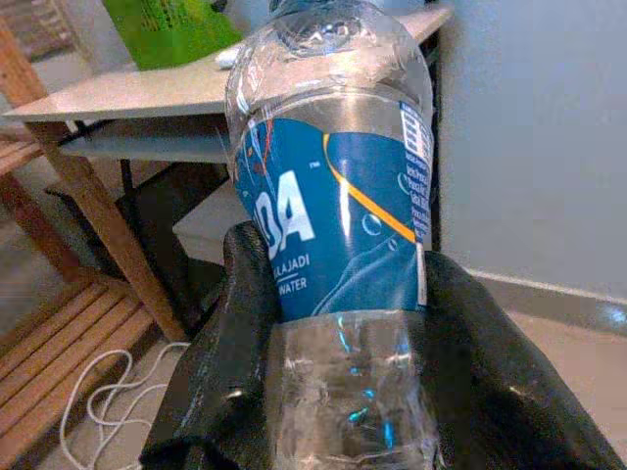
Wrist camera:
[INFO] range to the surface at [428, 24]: 0.545 meters
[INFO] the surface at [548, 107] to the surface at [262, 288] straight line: 0.733 meters
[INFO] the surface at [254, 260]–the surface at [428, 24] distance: 0.575 meters
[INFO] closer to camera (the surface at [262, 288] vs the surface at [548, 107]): The surface at [262, 288]
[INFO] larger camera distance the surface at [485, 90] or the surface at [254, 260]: The surface at [485, 90]
